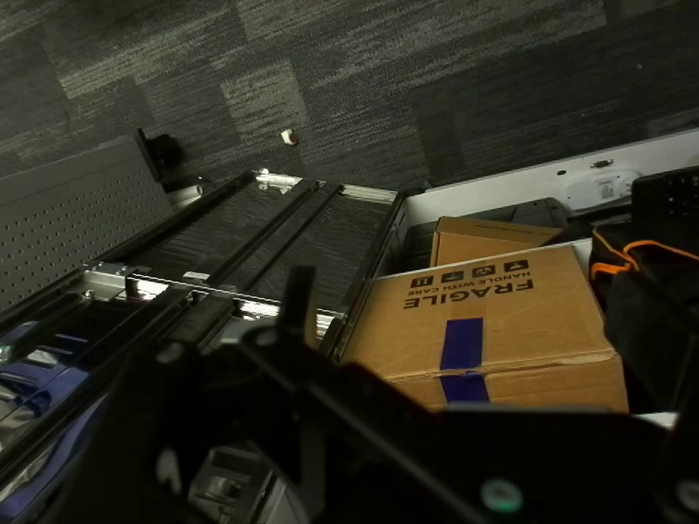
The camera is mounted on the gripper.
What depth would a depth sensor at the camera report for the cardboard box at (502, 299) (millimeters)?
731 mm.
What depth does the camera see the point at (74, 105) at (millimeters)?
1628 mm.
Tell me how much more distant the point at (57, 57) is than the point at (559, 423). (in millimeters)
1487 mm.
